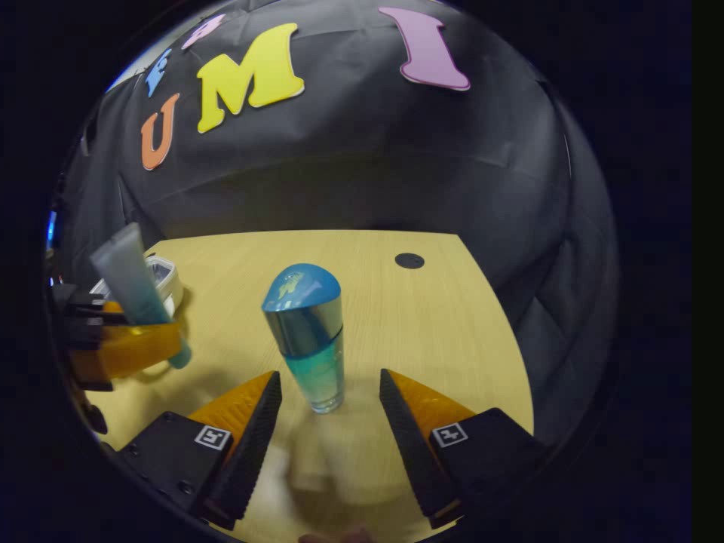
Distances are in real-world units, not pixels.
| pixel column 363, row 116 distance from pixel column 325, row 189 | 23 cm |
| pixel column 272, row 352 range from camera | 27 cm |
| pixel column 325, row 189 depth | 58 cm |
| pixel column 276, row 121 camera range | 47 cm |
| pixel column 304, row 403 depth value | 21 cm |
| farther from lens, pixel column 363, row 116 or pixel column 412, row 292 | pixel column 363, row 116 |
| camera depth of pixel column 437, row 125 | 46 cm |
